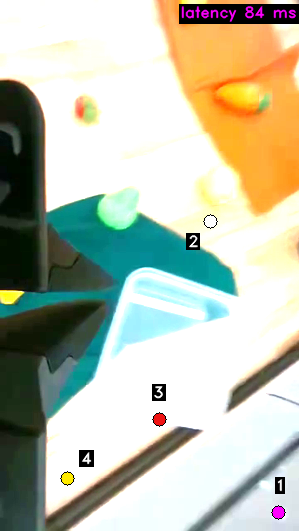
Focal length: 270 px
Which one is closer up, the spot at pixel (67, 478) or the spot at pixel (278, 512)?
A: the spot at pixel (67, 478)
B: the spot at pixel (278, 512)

A

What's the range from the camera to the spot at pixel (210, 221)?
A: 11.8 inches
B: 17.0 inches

B

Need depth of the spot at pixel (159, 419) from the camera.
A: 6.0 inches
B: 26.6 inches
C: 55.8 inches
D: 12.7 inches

D

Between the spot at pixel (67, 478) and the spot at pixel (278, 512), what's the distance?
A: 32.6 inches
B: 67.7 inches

B

